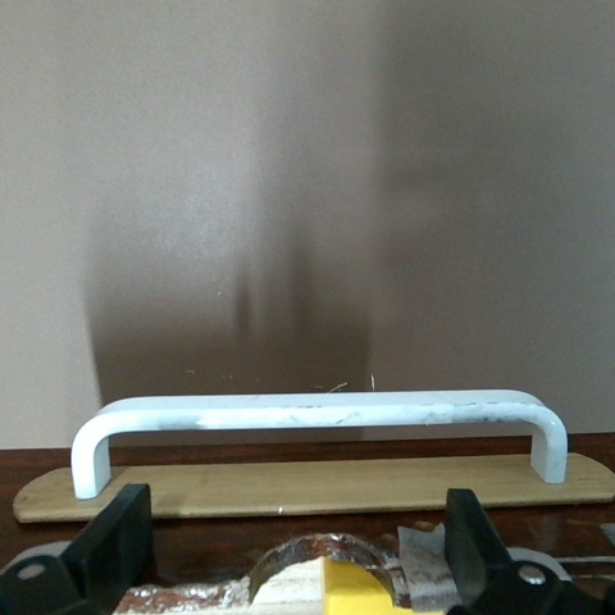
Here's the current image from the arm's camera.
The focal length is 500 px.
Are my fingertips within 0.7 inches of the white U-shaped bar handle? Nope
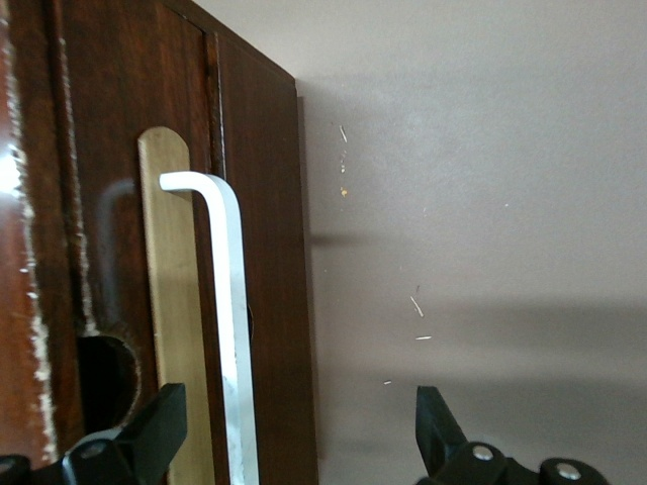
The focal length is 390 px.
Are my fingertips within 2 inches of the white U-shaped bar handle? Nope
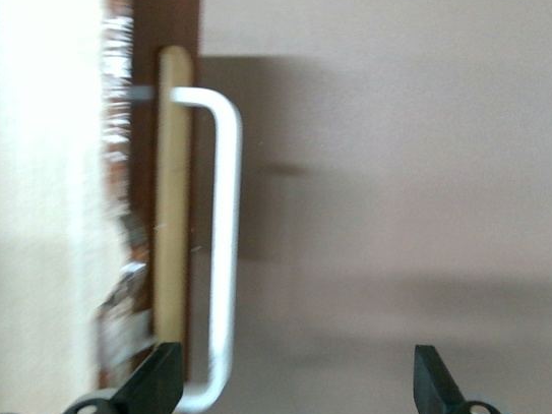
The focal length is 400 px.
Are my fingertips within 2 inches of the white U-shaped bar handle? Nope
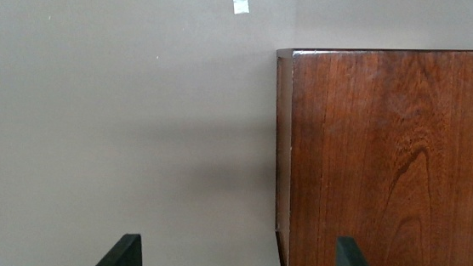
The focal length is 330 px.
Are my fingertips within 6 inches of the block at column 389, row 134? Nope
